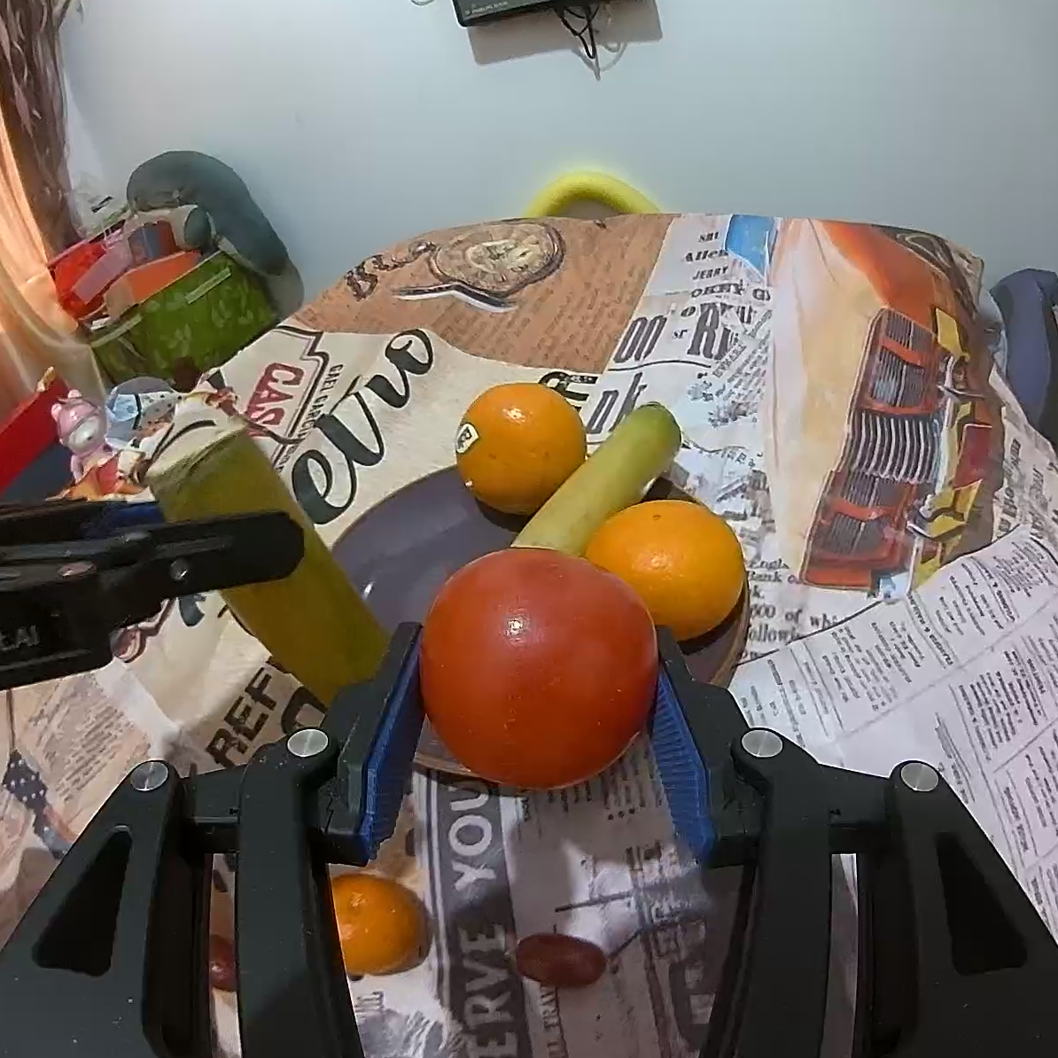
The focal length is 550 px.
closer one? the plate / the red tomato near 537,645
The red tomato.
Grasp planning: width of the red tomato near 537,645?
Maybe 4.5 centimetres.
